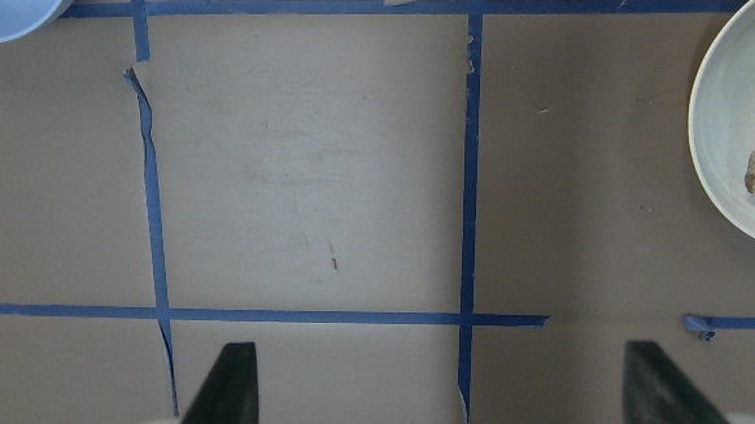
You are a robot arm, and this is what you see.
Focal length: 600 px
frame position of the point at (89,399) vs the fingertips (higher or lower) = lower
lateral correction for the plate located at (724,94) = right
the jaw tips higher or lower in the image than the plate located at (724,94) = lower
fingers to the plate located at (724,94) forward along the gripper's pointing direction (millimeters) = 269
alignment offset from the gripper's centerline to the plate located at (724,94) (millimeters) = 220 right, 61 up
